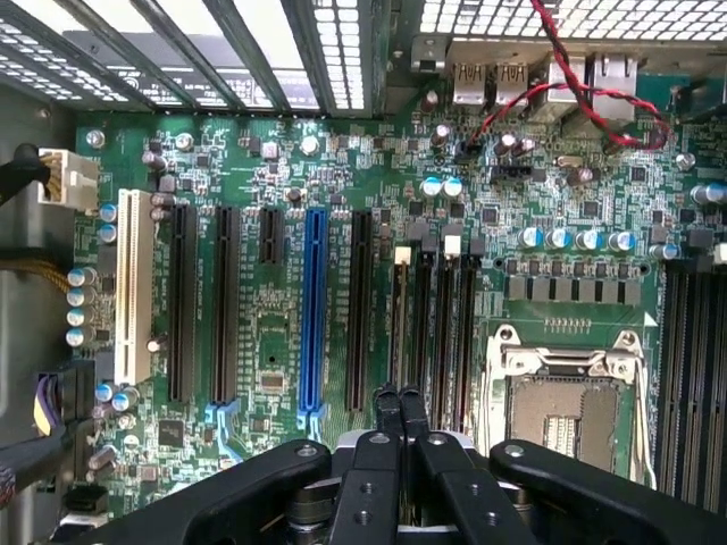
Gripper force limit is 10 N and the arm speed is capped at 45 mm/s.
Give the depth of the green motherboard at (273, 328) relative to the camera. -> Looks like 8.1 in.
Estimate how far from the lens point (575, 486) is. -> Around 3.5 in.
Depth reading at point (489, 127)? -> I'd say 7.9 in.
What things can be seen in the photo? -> Circuit board, slots, metal socket, wires, black gripper, metal case
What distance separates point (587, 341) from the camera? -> Roughly 8.0 in from the viewpoint.
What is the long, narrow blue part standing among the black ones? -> It is a blue expansion card slot.
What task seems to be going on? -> Assembling or servicing a computer
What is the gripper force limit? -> 10 N
